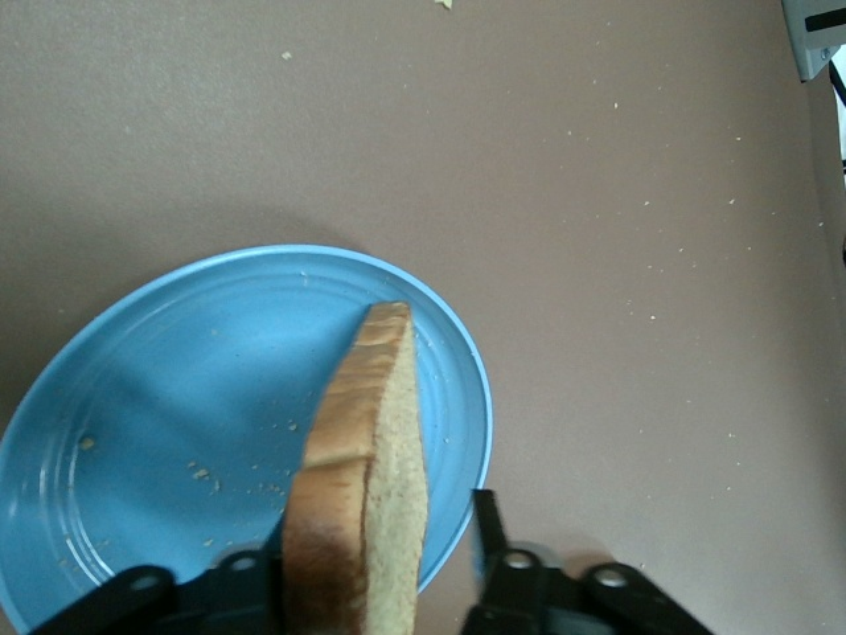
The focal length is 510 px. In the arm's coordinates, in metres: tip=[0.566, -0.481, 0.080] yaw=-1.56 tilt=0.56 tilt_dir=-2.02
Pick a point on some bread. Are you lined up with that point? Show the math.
Bread: at (378, 423)
Spot straight below the gripper: (395, 517)
Error right in the image ≈ -0.009 m
Error up in the image ≈ 0.042 m
Image right, in the arm's axes = (cos(yaw), sin(yaw)) = (cos(-1.56), sin(-1.56)) = (0.011, -1.000)
Image up, in the arm's axes = (-sin(yaw), cos(yaw)) = (1.000, 0.011)
Move = error right × image right + error up × image up = -0.009 × (0.011, -1.000) + 0.042 × (1.000, 0.011) = (0.042, 0.009) m
Goal = tip + move = (0.566, -0.481) + (0.042, 0.009) = (0.608, -0.472) m
Distance to move = √(0.042² + 0.009²) = 0.043 m
Lined up (within 0.02 m)? 0.043 ≥ 0.02, so no
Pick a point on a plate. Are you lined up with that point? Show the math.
Plate: at (171, 398)
Spot straight below the gripper: (395, 517)
Error right in the image ≈ -0.056 m
Error up in the image ≈ 0.024 m
Image right, in the arm's axes = (cos(yaw), sin(yaw)) = (cos(-1.56), sin(-1.56)) = (0.011, -1.000)
Image up, in the arm's axes = (-sin(yaw), cos(yaw)) = (1.000, 0.011)
Move = error right × image right + error up × image up = -0.056 × (0.011, -1.000) + 0.024 × (1.000, 0.011) = (0.023, 0.056) m
Goal = tip + move = (0.566, -0.481) + (0.023, 0.056) = (0.589, -0.425) m
Distance to move = √(0.023² + 0.056²) = 0.061 m
Lined up (within 0.02 m)? 0.061 ≥ 0.02, so no
